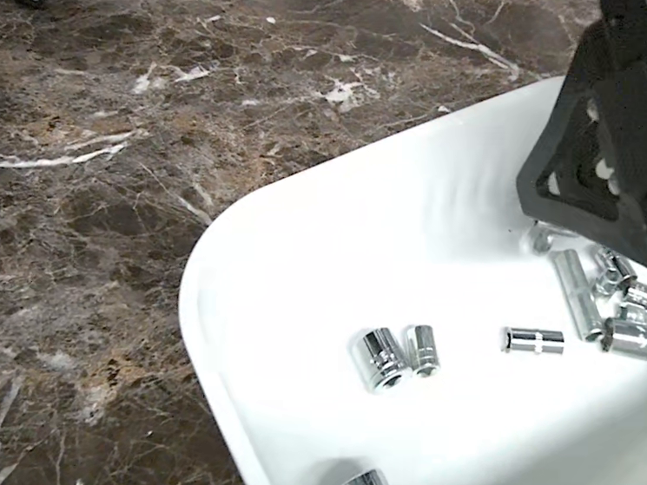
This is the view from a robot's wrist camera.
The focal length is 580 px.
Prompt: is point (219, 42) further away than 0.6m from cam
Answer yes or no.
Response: No

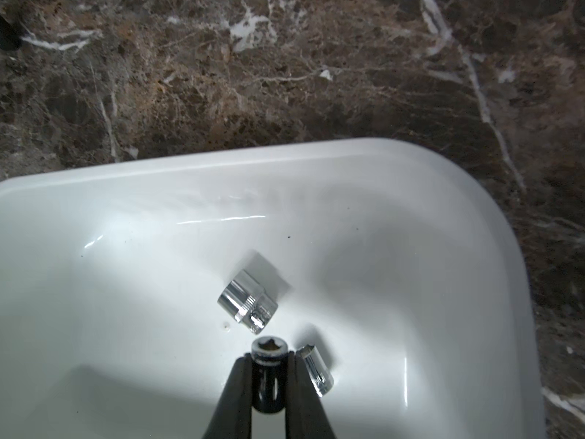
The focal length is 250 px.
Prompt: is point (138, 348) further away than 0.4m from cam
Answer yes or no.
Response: No

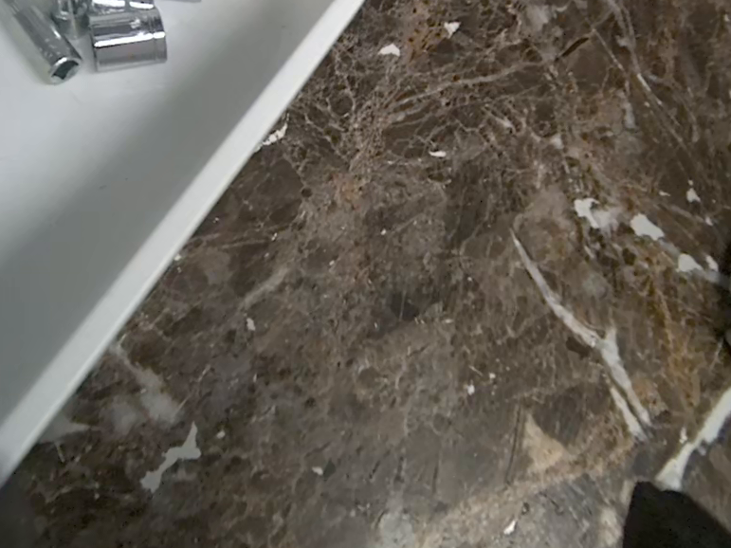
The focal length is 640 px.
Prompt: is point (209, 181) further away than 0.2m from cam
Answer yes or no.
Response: No

